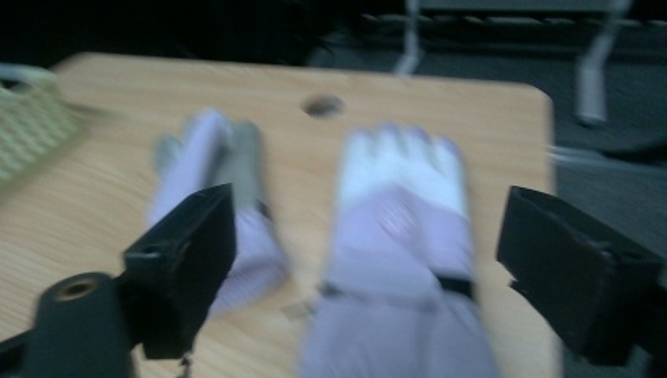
Q: What's the length of the vector from the surface at <398, 115> to the surface at <41, 163>? Reply in plain English.
A: They're about 434 mm apart.
Q: Determine whether the surface at <192, 207> is positioned farther from the camera than the surface at <337, 312>. (Y/N)
A: N.
Q: Estimate depth: the surface at <398, 115>. Reply in plain English.
A: Around 393 mm.
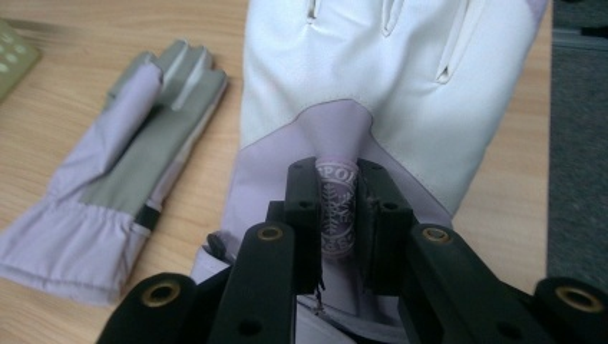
Q: What's the length of the vector from the surface at <53, 277> to the surface at <291, 151>? Reply in plain English.
A: They're about 199 mm apart.
Q: Determine whether the surface at <53, 277> is positioned farther from the camera than the surface at <481, 93>. (Y/N)
A: Y.
Q: Estimate depth: the surface at <105, 138>. Reply in plain English.
A: Around 247 mm.
